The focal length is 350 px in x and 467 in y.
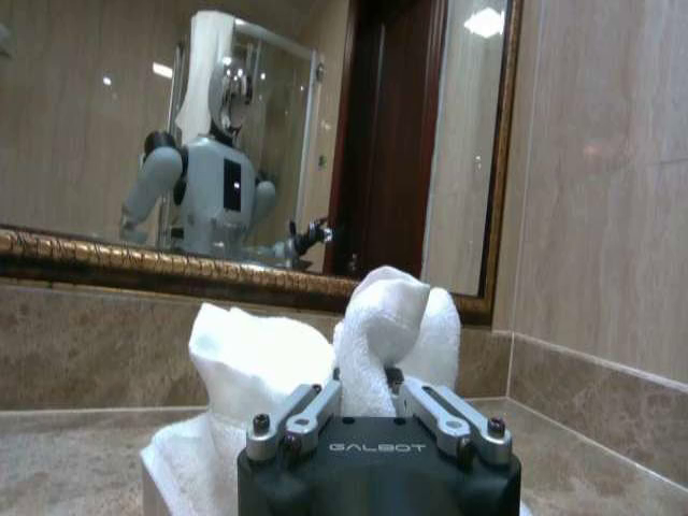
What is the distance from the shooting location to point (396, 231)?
1.35m

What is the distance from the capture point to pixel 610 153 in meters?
0.69

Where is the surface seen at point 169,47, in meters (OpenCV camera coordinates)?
(-1.050, -0.918, 2.022)

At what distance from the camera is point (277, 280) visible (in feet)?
1.85

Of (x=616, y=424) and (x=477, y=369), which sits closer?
(x=616, y=424)

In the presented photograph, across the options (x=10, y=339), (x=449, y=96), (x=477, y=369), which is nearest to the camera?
(x=10, y=339)

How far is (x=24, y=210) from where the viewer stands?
6.551 ft

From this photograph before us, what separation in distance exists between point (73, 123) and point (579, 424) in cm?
272.2

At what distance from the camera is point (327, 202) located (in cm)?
179.1

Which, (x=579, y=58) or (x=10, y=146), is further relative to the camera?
(x=10, y=146)

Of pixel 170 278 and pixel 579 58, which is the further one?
pixel 579 58

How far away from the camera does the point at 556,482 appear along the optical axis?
1.538 ft

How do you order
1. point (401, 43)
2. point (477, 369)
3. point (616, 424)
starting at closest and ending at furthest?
point (616, 424) < point (477, 369) < point (401, 43)

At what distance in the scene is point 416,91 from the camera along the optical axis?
134.1cm

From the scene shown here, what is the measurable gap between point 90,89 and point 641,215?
274.7cm

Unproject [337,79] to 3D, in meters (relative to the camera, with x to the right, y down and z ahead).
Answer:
(-0.070, -0.725, 1.881)

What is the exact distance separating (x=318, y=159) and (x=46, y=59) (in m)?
1.67

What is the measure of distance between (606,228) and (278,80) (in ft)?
4.84

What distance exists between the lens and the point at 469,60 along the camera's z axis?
1.07m

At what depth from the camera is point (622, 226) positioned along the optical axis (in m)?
0.66

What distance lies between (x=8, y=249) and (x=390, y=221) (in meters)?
1.13

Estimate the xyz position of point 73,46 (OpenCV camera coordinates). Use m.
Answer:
(-1.548, -0.888, 1.947)

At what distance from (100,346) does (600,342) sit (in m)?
0.83
